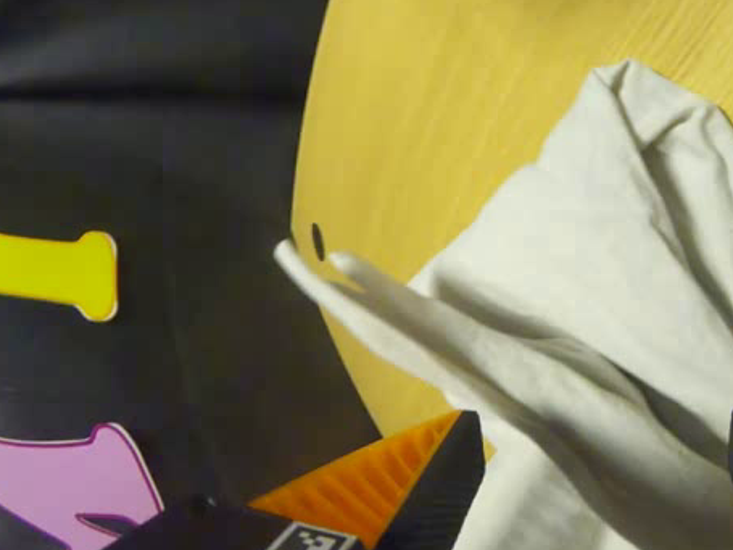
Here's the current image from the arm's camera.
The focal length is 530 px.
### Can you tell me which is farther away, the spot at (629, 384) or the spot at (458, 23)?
The spot at (458, 23).

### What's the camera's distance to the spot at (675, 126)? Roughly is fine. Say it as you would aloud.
Fourteen centimetres.

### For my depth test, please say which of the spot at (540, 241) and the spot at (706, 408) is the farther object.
The spot at (540, 241).

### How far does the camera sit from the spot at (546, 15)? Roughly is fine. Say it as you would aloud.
Twenty-one centimetres.

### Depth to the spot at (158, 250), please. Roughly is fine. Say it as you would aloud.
Fifty-five centimetres.

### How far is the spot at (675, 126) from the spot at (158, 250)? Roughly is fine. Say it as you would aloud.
Fifty-three centimetres.

